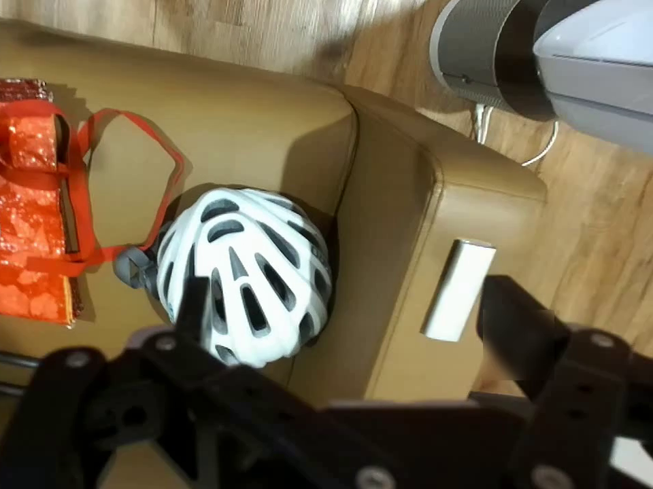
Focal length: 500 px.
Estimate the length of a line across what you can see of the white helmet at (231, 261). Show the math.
Actual size ≈ 22.0 cm
Edge pixels: (178, 217), (318, 333)
Size in the image = √((318 - 178)² + (333 - 217)²) = 182 px
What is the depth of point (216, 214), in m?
0.553
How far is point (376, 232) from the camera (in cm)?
51.3
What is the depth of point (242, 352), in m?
0.574
